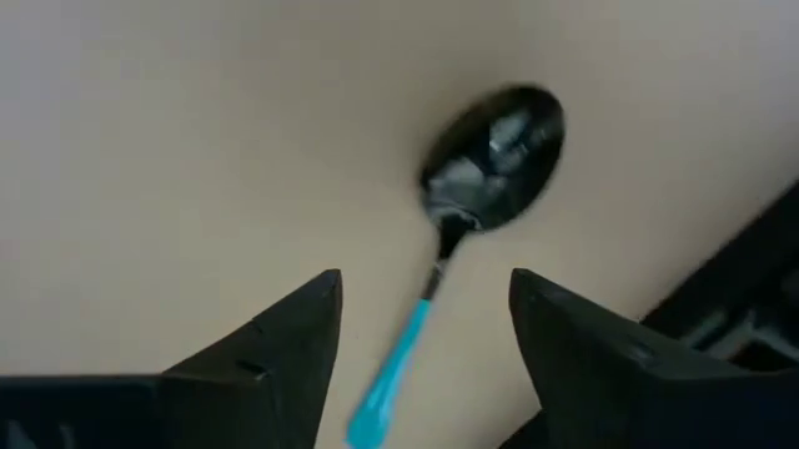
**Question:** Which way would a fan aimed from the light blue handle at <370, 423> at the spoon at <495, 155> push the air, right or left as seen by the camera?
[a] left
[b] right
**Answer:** [b] right

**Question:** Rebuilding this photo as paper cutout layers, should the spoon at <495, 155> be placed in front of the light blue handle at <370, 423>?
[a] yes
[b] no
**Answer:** [a] yes

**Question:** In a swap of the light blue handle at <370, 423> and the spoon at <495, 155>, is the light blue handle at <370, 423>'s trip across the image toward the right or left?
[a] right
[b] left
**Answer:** [a] right

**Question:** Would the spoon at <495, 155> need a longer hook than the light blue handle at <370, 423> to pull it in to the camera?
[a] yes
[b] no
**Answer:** [b] no

